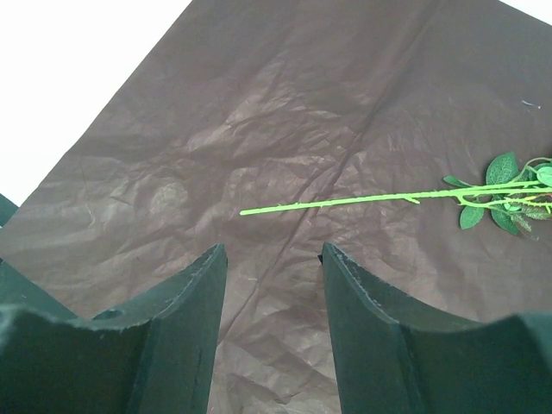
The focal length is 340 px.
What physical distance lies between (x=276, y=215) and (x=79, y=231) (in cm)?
21.9

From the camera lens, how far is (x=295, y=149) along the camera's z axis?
394mm

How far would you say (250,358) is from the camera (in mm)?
354

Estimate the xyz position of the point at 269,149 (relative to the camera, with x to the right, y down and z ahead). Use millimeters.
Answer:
(-13, -74, 395)

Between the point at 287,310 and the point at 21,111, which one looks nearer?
the point at 287,310

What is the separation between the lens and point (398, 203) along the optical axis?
0.380 metres

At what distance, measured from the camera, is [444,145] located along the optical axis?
38.8cm

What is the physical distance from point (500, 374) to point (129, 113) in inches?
17.37

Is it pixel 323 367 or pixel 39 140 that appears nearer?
pixel 323 367

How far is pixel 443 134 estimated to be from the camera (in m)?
0.390

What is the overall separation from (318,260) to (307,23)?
0.286 m

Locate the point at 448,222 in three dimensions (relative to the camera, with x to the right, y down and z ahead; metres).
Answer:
(0.180, 0.009, 0.374)

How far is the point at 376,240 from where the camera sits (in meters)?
0.374

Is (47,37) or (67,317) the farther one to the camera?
(47,37)

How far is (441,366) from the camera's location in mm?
51

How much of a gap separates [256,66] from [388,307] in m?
0.387

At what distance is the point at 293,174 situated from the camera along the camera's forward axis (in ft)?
1.277
